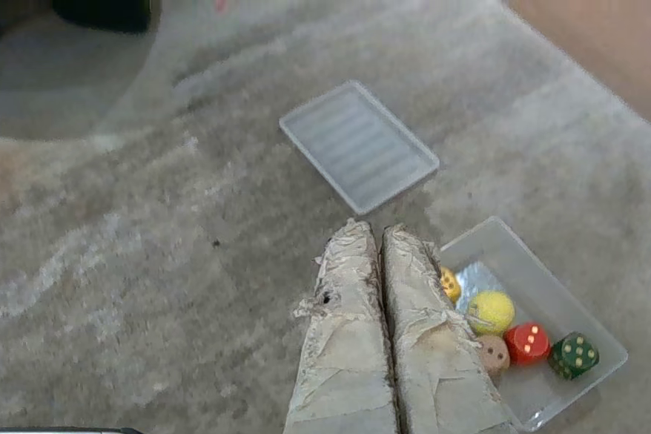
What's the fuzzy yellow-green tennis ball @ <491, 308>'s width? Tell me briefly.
The fuzzy yellow-green tennis ball @ <491, 308> has a width of 2.5 inches.

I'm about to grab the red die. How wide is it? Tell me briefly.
In reality, the red die is 2.3 inches wide.

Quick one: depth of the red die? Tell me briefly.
Relative to the camera, the red die sits at a depth of 25.7 inches.

